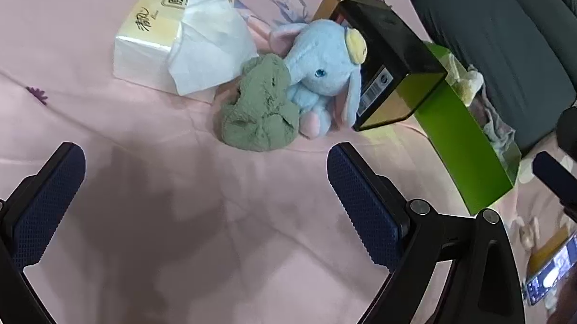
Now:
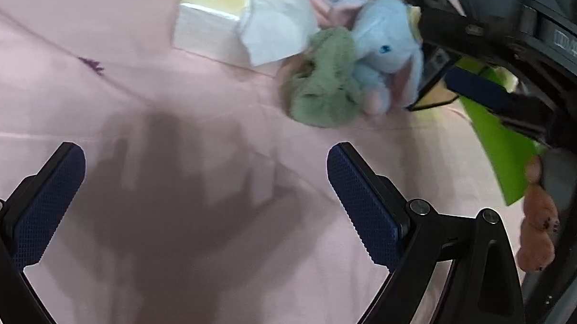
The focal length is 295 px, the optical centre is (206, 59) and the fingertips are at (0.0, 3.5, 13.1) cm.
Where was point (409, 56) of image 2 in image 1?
[347, 79]
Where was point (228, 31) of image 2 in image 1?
[161, 61]
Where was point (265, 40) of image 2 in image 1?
[192, 71]
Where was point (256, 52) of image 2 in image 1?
[182, 83]
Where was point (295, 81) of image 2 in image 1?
[225, 108]
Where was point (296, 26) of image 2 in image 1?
[227, 55]
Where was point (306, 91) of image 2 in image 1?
[233, 118]
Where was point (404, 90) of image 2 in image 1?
[343, 113]
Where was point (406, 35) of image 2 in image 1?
[342, 58]
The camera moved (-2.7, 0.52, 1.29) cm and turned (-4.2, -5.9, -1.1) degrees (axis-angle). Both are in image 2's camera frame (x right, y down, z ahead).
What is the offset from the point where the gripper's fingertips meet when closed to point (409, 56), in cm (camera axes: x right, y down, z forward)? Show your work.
In image 1: (347, 79)
Lens distortion: too large to triangulate
Depth ≈ 20.0 cm
Right of the camera ≈ 16.6 cm
Down from the camera ≈ -0.3 cm
Offset = (right, down, depth) − fingertips = (16.6, -0.3, 20.0) − (0.0, 3.5, 13.1) = (16.6, -3.8, 6.9) cm
Would the fingertips close on that exact spot? no
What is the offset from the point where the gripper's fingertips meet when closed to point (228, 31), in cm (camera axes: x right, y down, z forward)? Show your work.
In image 1: (161, 61)
Lens distortion: small
With the camera's turn undone = (161, 61) rotated by (4.2, 5.9, 1.1) degrees = (192, 39)
Shift in x = 192 − 228 = -36 px
Pixels from centre = 192 − 206 = -14 px
Depth = (focal length × move right − pixels from centre × move ahead) / shift = (295 × (-2.7) − (-14) × 1.29) / (-36) = (-796.5 − (-18.06)) / (-36) = -778.44 / (-36) = 21.6 cm
Right of the camera = (x − centre x) × depth / focal length = (228 − 206) × 21.6 / 295 = 1.6 cm
Down from the camera = (y − centre y) × depth / focal length = (31 − 59) × 21.6 / 295 = -2.1 cm
Offset = (right, down, depth) − fingertips = (1.6, -2.1, 21.6) − (0.0, 3.5, 13.1) = (1.6, -5.6, 8.5) cm
Would the fingertips close on that exact spot? no
